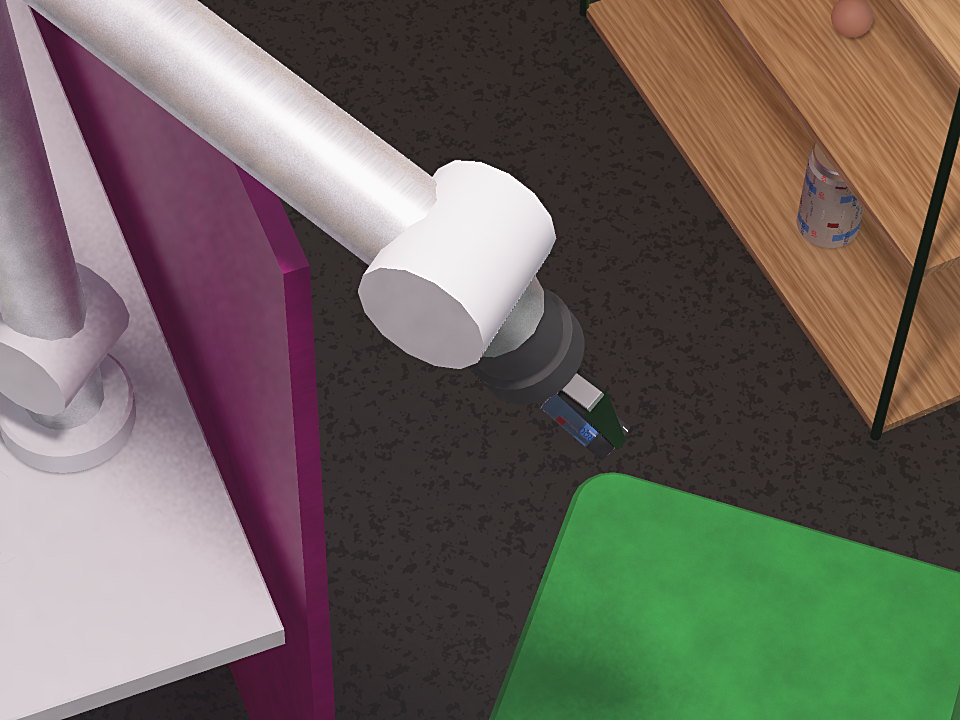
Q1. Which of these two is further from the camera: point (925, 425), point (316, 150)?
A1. Point (925, 425).

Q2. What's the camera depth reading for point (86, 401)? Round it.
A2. Approximately 2.3 m.

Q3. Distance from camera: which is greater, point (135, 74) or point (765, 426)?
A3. Point (765, 426).

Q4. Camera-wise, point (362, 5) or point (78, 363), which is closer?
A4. Point (78, 363).

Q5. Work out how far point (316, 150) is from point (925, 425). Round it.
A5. Approximately 1.6 m.

